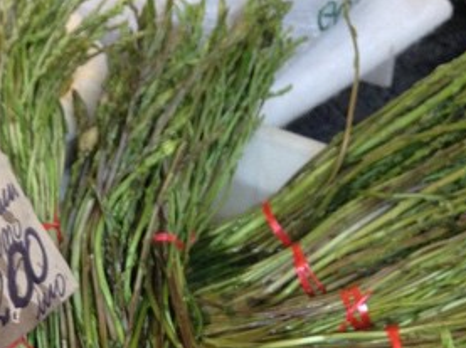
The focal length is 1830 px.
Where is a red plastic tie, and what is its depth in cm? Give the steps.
Location: (298, 254)
Endpoints: (264, 202), (318, 293)
Span in pixels = √((318 - 264)² + (293 - 202)²) = 106 px
Actual span ≈ 7.6 cm
Distance = focal length · actual span / span in pixels = 1830 · 7.6 / 106 = 131.2 cm
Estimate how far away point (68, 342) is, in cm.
129.5
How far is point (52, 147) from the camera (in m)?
1.316
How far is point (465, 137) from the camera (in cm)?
131.3
